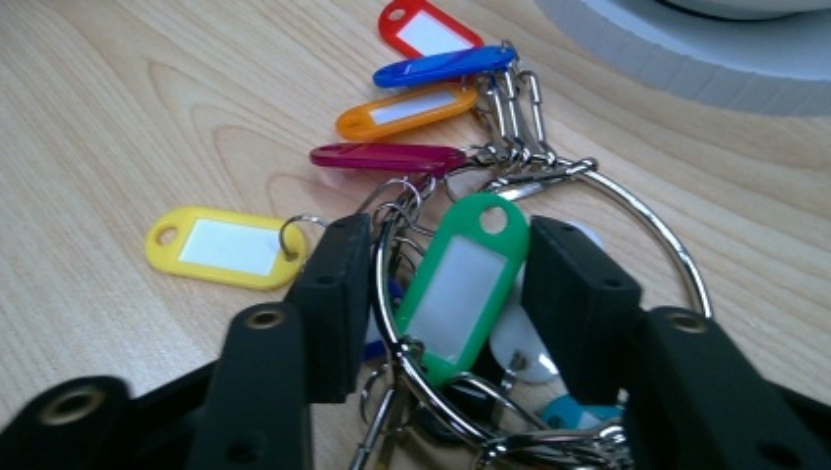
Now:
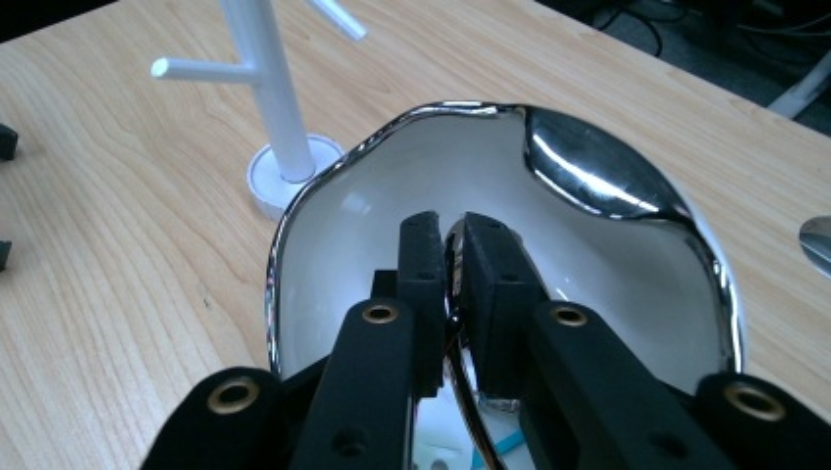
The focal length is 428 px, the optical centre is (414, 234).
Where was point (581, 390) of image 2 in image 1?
on the gripper
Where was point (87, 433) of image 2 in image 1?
[293, 56]
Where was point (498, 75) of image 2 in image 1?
out of view
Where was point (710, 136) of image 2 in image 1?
out of view
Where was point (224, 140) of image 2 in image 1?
out of view
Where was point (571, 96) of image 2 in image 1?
out of view
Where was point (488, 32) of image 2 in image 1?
out of view
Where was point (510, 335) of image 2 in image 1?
on the gripper
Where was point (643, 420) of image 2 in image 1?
on the gripper
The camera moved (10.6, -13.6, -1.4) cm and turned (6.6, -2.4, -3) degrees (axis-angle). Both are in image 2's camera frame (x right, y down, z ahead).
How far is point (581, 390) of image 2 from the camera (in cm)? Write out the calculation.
In image 1: it moves with the camera, so can't triangulate
Estimated depth ≈ 5.5 cm
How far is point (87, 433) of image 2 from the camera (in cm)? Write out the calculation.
In image 1: (293, 56)
Lens distortion: small
With the camera's turn undone = (293, 56) rotated by (-6.6, 2.4, 3) degrees = (324, 108)
Parallax in y = 108 - 433 = -325 px
Pixels from centre = 108 - 234 = -126 px
Depth = (focal length * move down - pixels from centre * move ahead) / parallax = (428 * (-13.6) - (-126) * (-1.4)) / (-325) = (-5820.8 - 176.4) / (-325) = -5997.2 / (-325) = 18.5 cm
